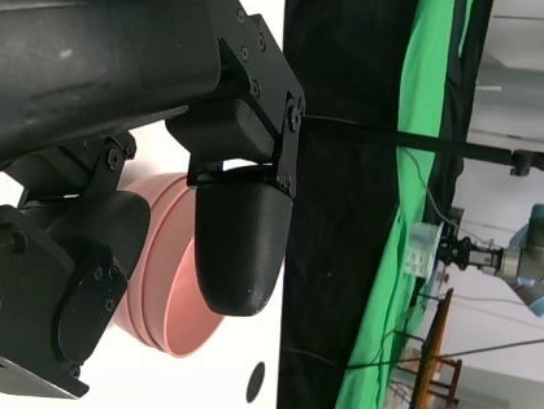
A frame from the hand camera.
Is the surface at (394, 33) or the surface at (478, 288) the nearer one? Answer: The surface at (394, 33).
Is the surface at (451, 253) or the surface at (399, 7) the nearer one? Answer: The surface at (399, 7).
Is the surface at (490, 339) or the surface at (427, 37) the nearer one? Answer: The surface at (427, 37).
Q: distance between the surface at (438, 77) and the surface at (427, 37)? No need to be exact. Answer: Around 0.11 m.
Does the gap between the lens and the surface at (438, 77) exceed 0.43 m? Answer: Yes.
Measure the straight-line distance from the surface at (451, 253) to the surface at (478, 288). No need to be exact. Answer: Around 0.70 m.
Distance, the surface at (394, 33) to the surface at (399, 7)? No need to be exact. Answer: Around 0.04 m.
